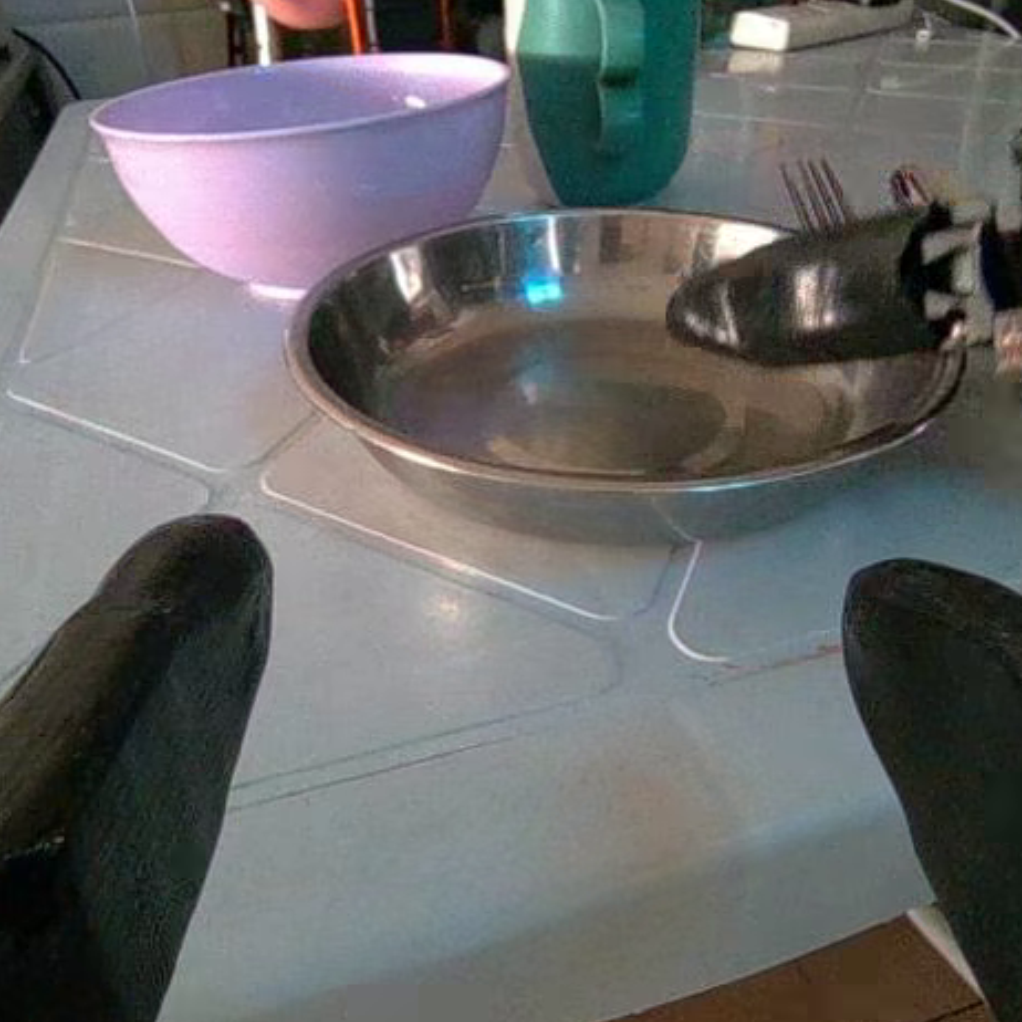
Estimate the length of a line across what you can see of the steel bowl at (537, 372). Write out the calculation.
Real size ≈ 14.3 cm
Edges: (289, 364), (955, 387)
Size in pixels = √((955 - 289)² + (387 - 364)²) = 666 px
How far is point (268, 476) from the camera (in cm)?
22.5
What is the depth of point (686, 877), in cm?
13.1
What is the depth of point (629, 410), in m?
0.241
